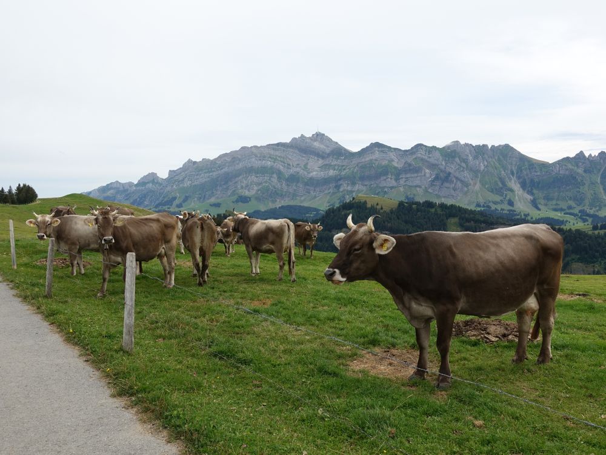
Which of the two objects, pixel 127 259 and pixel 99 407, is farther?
pixel 127 259

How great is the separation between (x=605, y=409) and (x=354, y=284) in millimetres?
14725

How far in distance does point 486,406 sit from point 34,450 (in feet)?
25.7

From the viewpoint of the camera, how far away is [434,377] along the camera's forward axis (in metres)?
8.92

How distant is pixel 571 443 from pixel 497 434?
1136mm

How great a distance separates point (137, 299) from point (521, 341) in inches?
511

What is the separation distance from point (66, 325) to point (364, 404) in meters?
9.22

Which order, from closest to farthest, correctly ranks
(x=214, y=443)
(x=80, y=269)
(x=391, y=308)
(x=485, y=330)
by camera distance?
(x=214, y=443) → (x=485, y=330) → (x=391, y=308) → (x=80, y=269)

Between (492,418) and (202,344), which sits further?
(202,344)

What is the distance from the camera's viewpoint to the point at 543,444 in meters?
6.31

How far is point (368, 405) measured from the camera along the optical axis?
7457 mm

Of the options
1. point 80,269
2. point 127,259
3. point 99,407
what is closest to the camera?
point 99,407

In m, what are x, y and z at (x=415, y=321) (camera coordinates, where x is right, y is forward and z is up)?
(2.56, 8.79, -2.14)

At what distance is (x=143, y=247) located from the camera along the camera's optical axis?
54.1ft

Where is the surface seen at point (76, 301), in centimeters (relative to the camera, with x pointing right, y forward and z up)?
(-851, 1450, -276)

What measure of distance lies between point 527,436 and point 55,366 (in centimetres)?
985

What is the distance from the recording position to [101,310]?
43.7 ft

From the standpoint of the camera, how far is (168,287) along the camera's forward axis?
56.1ft

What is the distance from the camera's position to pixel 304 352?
10172 millimetres

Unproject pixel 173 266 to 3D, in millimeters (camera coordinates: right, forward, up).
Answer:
(-5867, 17531, -1773)

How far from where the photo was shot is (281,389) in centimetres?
812

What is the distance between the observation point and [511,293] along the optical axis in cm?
886

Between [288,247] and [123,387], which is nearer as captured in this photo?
[123,387]
